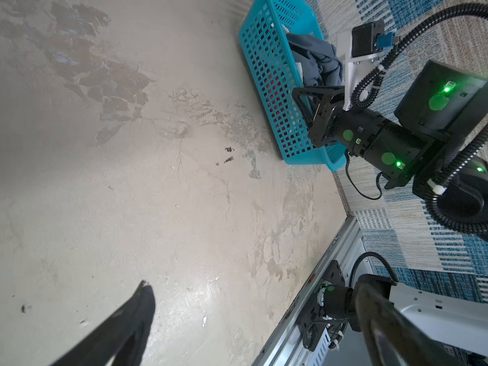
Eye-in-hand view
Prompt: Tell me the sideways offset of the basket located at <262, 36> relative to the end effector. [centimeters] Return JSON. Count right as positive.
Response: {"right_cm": 1.7}

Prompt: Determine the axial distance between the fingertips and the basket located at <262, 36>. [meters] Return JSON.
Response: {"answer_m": 0.405}

